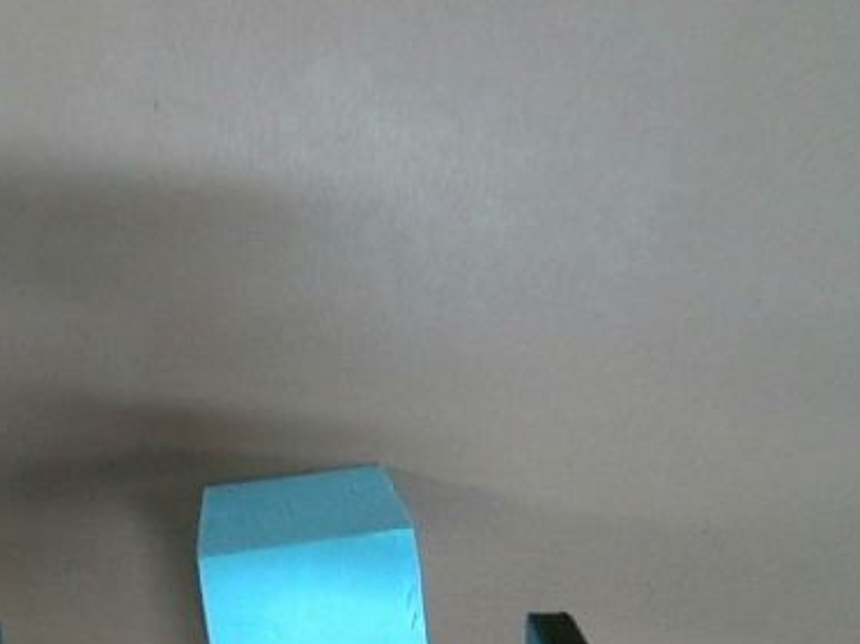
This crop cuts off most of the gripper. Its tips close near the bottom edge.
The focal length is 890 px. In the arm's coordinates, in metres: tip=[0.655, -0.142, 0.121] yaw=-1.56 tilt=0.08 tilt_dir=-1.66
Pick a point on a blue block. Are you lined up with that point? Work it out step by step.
Blue block: at (306, 557)
Spot straight below the gripper: (257, 438)
Error right in the image ≈ 0.013 m
Error up in the image ≈ -0.017 m
Image right, in the arm's axes = (cos(yaw), sin(yaw)) = (cos(-1.56), sin(-1.56)) = (0.011, -1.000)
Image up, in the arm's axes = (-sin(yaw), cos(yaw)) = (1.000, 0.011)
Move = error right × image right + error up × image up = 0.013 × (0.011, -1.000) + (-0.017) × (1.000, 0.011) = (-0.017, -0.013) m
New position = tip + move = (0.655, -0.142) + (-0.017, -0.013) = (0.638, -0.155) m
Distance to move = √((-0.017)² + (-0.013)²) = 0.021 m
Lined up (within 0.02 m)? 0.021 ≥ 0.02, so no
